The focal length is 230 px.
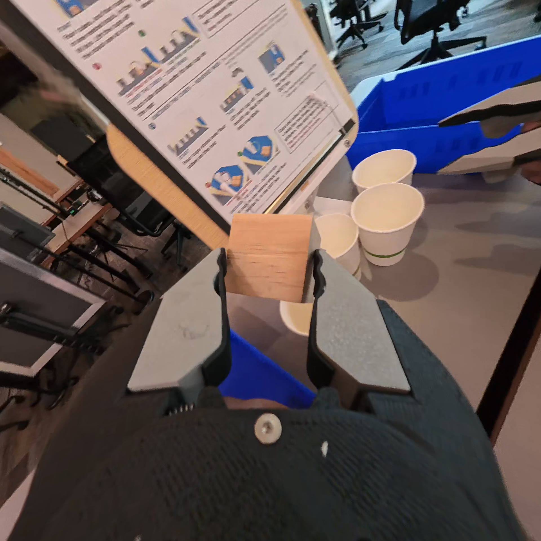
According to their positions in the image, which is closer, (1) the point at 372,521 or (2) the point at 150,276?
(1) the point at 372,521

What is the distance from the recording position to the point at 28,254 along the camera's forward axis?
1.500 meters

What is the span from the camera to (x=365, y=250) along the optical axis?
0.380m

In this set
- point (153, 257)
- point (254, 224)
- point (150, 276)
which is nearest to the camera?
point (254, 224)

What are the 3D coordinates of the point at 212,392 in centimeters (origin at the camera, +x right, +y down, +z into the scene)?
(-1.5, 3.2, 5.9)

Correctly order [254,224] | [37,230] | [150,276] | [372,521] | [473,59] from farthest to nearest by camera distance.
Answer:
[150,276]
[37,230]
[473,59]
[254,224]
[372,521]

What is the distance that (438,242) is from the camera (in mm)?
364

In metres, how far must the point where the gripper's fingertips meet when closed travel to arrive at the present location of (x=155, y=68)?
0.276

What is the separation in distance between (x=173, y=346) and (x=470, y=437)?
81 mm

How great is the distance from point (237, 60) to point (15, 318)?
0.663m

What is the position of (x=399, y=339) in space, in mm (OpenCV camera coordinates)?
(43, 23, 75)

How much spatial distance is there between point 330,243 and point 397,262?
117mm

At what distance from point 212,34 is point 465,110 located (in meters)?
0.323

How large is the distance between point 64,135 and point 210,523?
2884 millimetres

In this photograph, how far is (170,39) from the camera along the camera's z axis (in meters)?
0.263

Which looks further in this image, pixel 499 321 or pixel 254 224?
pixel 499 321

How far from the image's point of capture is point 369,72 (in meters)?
2.543

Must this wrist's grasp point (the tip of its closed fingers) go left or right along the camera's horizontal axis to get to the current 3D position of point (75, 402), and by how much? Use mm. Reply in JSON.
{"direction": "left", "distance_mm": 49}

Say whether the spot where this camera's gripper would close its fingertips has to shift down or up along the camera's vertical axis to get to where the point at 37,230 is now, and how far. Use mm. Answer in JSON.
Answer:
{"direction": "up", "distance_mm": 249}

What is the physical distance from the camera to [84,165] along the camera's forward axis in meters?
1.333

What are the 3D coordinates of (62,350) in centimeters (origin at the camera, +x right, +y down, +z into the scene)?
(-205.2, 79.0, 223.6)

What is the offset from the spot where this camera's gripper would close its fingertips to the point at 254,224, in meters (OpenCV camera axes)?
(-0.009, -0.013, -0.016)

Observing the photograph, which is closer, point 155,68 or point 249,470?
point 249,470

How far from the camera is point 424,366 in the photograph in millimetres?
67

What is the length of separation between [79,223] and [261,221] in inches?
90.90

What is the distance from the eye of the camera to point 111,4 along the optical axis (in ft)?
0.789

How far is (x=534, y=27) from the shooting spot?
1.699 m
